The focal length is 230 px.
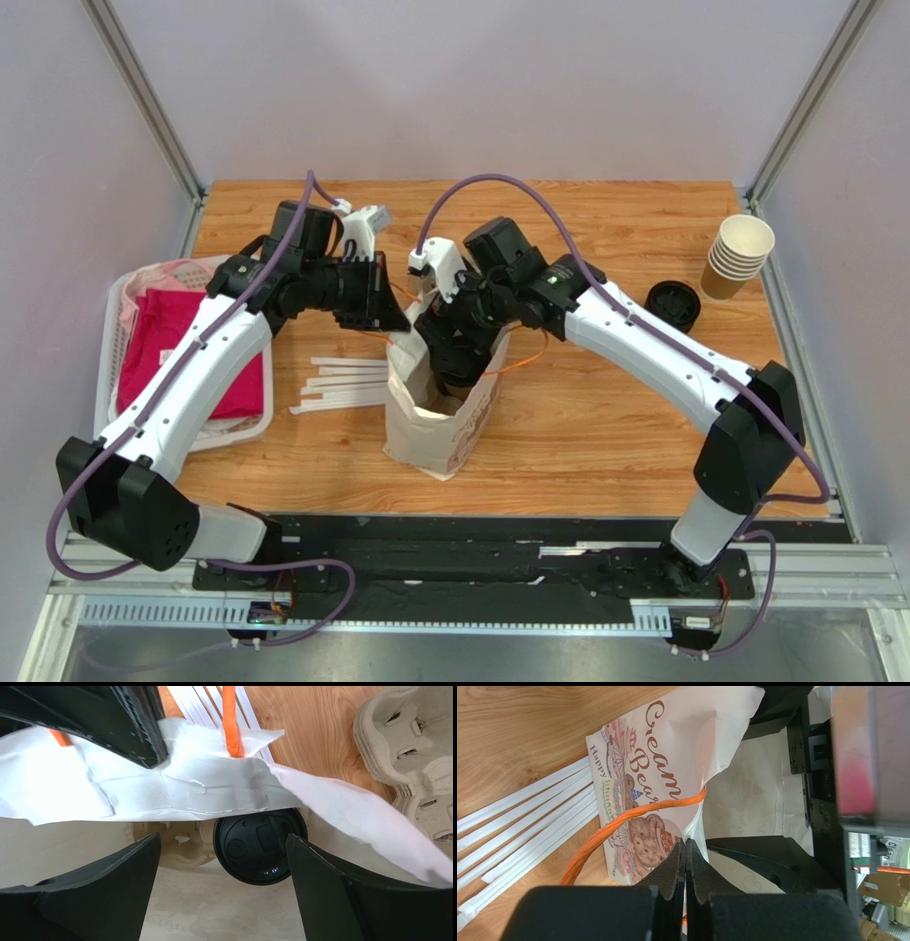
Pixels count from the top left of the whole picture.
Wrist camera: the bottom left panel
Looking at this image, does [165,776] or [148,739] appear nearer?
[148,739]

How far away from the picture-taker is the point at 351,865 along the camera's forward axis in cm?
9.3

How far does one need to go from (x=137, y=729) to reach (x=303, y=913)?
115mm

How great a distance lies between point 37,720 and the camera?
2.86 inches

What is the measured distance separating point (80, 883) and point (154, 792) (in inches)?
2.03

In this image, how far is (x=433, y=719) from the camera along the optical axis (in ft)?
0.807

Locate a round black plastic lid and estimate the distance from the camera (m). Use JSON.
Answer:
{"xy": [259, 845], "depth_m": 0.203}

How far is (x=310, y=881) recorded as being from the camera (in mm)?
106

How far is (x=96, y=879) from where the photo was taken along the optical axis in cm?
7.8

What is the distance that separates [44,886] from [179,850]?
235mm

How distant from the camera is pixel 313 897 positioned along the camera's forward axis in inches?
4.06

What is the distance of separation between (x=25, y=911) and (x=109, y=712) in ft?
0.192

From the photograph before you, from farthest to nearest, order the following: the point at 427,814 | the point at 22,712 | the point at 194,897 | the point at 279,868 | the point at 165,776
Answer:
1. the point at 427,814
2. the point at 194,897
3. the point at 279,868
4. the point at 165,776
5. the point at 22,712

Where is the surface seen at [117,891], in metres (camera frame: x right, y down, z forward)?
(-0.043, 0.032, 0.091)

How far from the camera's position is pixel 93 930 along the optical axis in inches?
2.94

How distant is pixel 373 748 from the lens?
23.4 centimetres

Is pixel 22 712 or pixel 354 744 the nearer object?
pixel 22 712

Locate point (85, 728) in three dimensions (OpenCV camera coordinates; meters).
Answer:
(-0.049, -0.030, 0.080)
